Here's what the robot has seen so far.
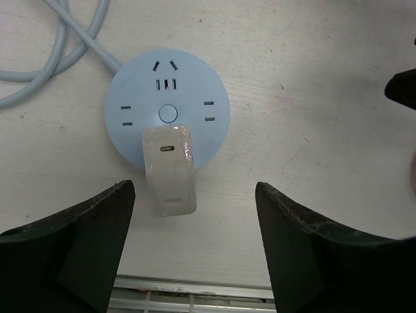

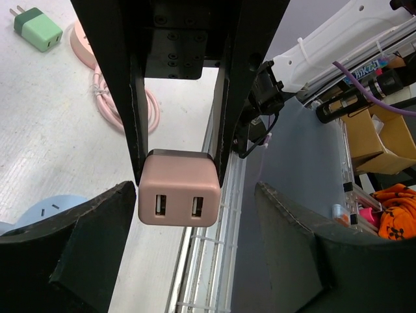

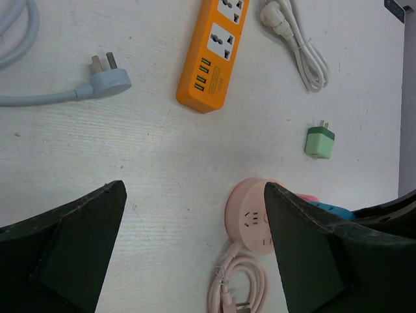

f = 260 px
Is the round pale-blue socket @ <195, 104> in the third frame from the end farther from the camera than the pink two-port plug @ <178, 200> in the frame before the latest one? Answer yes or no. Yes.
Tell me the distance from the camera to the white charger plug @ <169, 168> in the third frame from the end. 0.153 metres.
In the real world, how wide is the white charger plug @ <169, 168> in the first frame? 0.028 metres.
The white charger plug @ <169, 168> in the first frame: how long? 0.055 metres.
